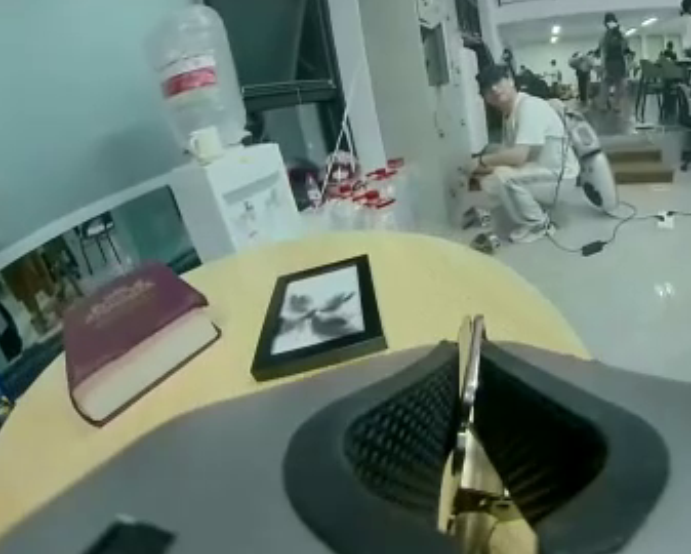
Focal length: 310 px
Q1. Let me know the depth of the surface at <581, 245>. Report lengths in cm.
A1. ~129.5 cm.

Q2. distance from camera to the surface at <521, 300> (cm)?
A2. ~23.9 cm.

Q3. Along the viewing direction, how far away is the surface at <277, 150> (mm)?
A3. ~1074 mm.

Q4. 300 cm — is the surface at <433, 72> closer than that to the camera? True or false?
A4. True.

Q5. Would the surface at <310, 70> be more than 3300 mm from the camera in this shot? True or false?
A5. False.

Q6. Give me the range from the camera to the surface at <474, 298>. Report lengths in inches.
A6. ~10.5 in.

